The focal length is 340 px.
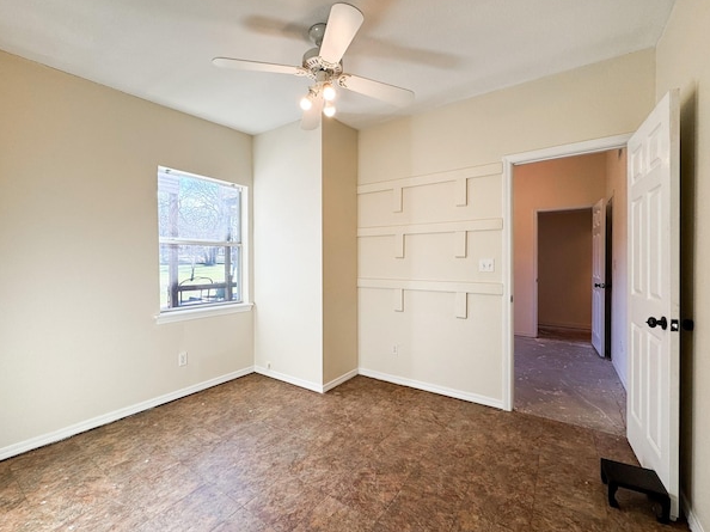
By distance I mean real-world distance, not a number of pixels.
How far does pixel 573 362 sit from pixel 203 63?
15.5ft

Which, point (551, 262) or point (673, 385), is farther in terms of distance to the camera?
point (551, 262)

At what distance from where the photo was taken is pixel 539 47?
2.20 metres

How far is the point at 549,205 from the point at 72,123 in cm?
561

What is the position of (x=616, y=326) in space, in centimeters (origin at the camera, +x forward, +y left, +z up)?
(377, -292, -69)

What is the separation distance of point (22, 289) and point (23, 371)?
0.54 meters

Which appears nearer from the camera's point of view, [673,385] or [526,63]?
[673,385]

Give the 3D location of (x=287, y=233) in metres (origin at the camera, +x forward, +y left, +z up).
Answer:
(3.37, 0.68, 0.32)

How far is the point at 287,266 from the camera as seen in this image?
3378mm

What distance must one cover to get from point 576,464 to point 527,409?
2.41ft

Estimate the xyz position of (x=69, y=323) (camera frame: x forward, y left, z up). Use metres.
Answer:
(2.39, 2.06, -0.42)

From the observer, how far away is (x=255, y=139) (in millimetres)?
3649

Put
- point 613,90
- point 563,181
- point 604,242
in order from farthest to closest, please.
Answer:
point 563,181, point 604,242, point 613,90

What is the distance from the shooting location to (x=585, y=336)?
5.36 metres

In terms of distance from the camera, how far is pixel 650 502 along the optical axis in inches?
66.2

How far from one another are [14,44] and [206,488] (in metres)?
2.90

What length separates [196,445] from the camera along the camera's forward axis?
225 centimetres

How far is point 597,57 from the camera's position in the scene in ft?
7.66

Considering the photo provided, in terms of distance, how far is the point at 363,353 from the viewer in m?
3.56

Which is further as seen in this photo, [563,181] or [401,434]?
[563,181]

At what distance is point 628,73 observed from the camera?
2.30 meters

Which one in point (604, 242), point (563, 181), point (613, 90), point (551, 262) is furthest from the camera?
point (551, 262)

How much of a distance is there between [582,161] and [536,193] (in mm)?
685
